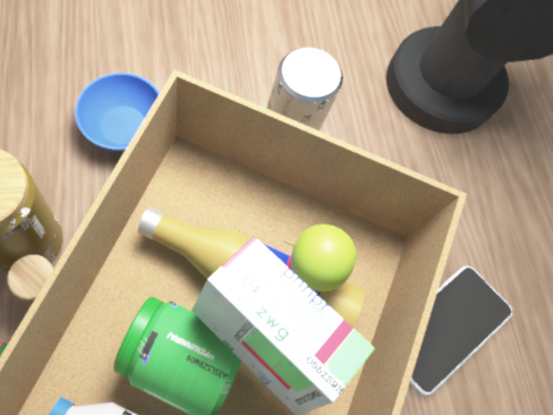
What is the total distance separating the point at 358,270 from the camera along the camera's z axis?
59.0 centimetres

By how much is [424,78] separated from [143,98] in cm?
33.8

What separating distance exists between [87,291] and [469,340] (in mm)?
401

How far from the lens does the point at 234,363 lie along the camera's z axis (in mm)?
449

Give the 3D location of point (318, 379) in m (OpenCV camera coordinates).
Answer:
(0.029, 0.123, 0.383)

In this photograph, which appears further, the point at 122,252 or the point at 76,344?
the point at 122,252

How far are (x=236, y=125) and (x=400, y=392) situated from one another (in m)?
0.29

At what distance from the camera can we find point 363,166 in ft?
1.72

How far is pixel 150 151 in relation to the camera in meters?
0.53

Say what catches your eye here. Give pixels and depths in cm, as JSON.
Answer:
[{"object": "can", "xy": [306, 86], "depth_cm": 52.5}, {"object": "phone", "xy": [457, 327], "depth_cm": 58.1}, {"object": "bowl", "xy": [115, 109], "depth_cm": 61.2}]

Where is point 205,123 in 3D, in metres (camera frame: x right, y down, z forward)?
(-0.077, -0.091, 0.564)

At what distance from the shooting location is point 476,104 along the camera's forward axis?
66.2 centimetres

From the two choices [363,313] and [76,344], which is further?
[363,313]

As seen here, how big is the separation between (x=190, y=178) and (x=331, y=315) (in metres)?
0.26

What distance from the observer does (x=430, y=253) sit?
515 mm

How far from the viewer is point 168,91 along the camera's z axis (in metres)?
0.50

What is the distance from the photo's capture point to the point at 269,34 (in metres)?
0.70
